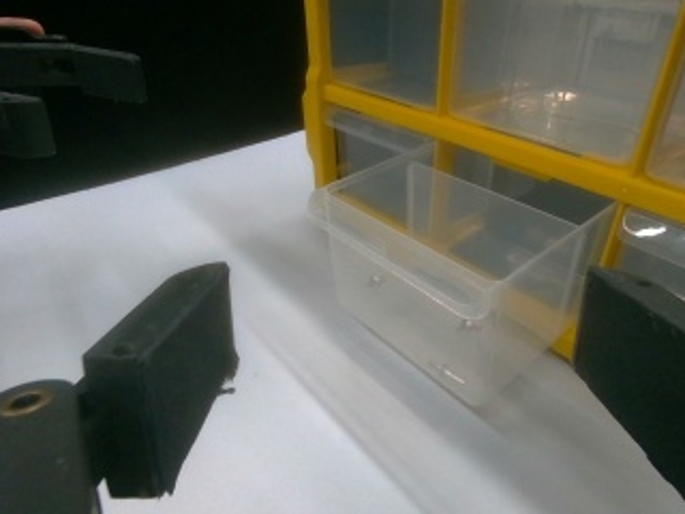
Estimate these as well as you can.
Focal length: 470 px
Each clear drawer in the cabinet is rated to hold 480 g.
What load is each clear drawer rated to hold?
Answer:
Each clear drawer is rated to hold 480 g.
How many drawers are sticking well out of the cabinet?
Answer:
One drawer is sticking well out of the cabinet.
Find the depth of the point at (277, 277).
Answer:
Approximately 36 cm.
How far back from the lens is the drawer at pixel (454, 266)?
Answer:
Approximately 19 cm.
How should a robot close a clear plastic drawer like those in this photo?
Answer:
Push gently and squarely on the middle of its front so that it slides in straight without jamming.
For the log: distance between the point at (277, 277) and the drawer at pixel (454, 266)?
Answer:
Approximately 20 cm.
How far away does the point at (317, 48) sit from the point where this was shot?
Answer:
Approximately 36 cm.
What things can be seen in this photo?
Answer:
Yellow-framed cabinet, clear plastic drawers, white surface, dark gripper fingers
